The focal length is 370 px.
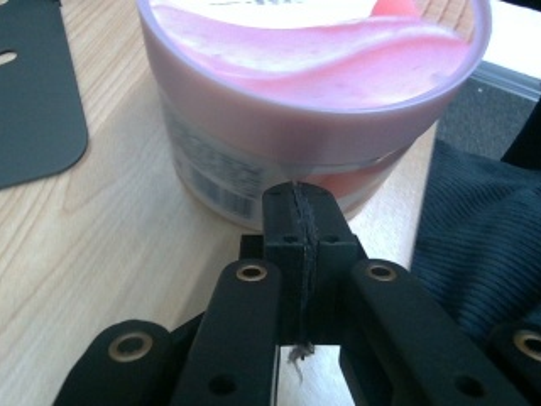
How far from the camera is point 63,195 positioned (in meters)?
0.138

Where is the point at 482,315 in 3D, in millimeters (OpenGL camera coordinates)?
(88, -47, -154)

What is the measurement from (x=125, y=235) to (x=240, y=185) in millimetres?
50

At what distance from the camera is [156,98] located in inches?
6.47

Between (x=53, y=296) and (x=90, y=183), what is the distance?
44 millimetres

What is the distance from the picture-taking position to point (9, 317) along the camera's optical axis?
117mm

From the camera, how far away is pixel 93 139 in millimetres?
151

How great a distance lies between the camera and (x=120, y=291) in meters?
0.125

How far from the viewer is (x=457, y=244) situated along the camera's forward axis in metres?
0.186

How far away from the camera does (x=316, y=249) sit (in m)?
0.078

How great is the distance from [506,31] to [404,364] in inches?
49.92

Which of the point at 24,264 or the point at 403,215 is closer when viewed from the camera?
the point at 24,264

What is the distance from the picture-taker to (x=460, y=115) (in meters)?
1.028

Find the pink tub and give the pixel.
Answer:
(300, 110)

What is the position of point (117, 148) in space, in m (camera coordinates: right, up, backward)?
(-0.064, 0.023, -0.151)

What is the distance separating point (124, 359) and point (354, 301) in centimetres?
4.2

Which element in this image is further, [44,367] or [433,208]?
[433,208]

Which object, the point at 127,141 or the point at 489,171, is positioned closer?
the point at 127,141
